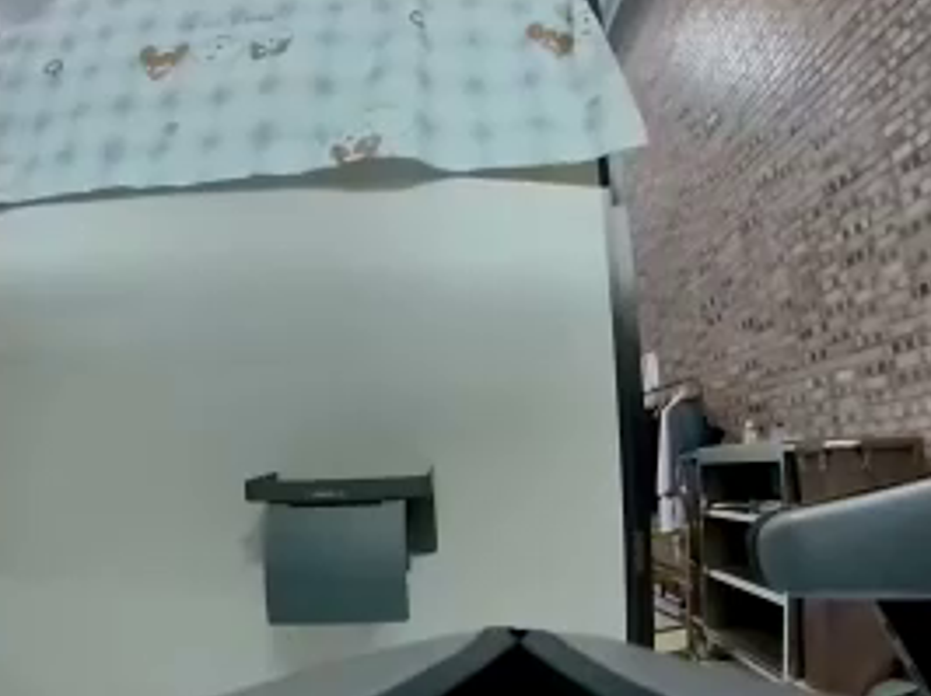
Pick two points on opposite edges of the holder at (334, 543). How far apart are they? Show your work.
Physical size ≈ 13.0 cm
Opposite edges: (341, 480), (341, 624)
Size in the image = 624 - 480 = 144 px
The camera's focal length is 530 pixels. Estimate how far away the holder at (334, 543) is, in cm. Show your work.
Depth = focal length · physical size / size in the image = 530 · 13.0 / 144 = 47.8 cm
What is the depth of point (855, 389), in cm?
205.4
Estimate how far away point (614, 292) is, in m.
0.644
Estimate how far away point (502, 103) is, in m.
0.666
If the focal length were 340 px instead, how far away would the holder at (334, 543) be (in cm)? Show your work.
Depth = focal length · physical size / size in the image = 340 · 13.0 / 144 = 30.7 cm
